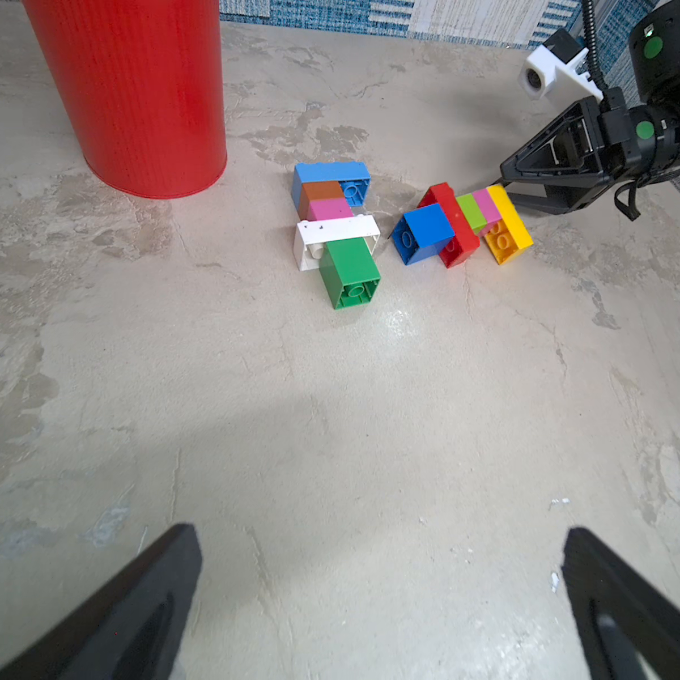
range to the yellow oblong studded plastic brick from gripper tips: 32.1 cm
